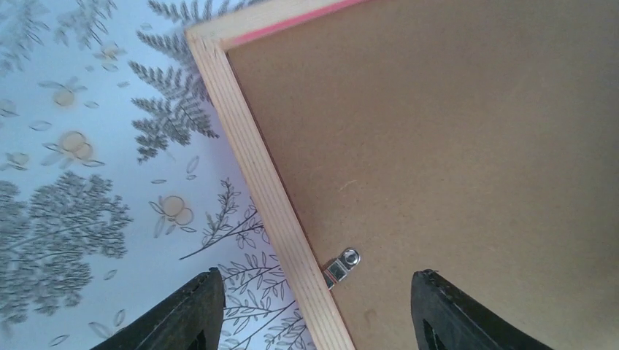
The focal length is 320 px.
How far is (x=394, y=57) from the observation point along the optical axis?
0.18m

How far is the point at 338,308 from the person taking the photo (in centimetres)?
14.7

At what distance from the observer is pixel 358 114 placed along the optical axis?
0.17 metres

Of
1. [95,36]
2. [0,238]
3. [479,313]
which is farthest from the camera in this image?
[95,36]

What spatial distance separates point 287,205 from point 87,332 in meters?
0.11

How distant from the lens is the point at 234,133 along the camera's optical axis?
0.484ft

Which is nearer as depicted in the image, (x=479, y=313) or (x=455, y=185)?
(x=479, y=313)

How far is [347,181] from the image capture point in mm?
161

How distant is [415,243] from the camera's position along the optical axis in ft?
0.51

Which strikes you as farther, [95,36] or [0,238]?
[95,36]

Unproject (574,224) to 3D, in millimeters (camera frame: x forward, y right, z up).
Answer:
(163, 138, -26)

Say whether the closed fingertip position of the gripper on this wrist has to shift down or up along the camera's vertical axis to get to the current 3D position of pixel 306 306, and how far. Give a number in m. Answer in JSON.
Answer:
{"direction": "down", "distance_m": 0.023}

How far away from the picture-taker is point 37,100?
0.16 meters

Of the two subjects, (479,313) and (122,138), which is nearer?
(479,313)

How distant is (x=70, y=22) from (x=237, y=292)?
6.57 inches

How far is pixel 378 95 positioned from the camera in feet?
0.56

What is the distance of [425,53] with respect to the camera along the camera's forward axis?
17.8 cm

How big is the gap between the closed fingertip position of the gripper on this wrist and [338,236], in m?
0.06

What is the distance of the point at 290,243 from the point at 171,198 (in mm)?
64

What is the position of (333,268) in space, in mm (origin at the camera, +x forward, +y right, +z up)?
(147, 11, -44)

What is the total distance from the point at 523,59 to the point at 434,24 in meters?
0.06

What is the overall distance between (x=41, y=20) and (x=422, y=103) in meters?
0.21

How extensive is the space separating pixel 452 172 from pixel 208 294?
0.439ft

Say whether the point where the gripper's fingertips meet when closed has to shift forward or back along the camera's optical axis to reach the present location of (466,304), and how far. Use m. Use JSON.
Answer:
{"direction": "back", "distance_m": 0.028}

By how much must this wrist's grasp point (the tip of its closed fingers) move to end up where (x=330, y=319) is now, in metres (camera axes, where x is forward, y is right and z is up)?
(0.044, 0.007, -0.030)

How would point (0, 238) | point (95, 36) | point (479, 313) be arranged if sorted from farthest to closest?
point (95, 36) → point (0, 238) → point (479, 313)

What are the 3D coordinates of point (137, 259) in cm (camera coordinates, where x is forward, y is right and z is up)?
(14.7, -8.1, -4.0)
